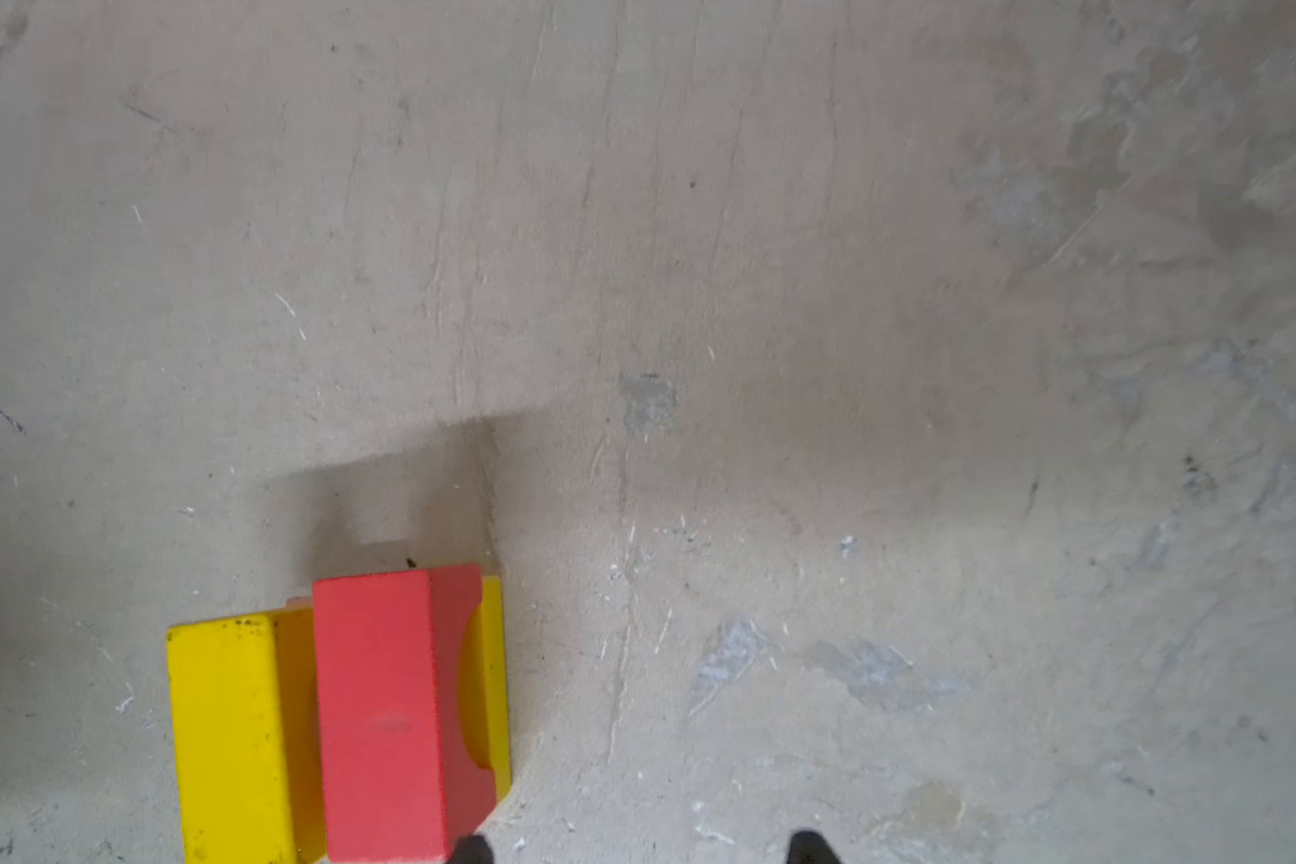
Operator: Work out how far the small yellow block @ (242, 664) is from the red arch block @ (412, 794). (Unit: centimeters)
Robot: 5.0
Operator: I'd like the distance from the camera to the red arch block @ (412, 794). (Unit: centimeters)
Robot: 14.1
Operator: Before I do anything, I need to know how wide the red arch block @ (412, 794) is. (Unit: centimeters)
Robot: 3.1
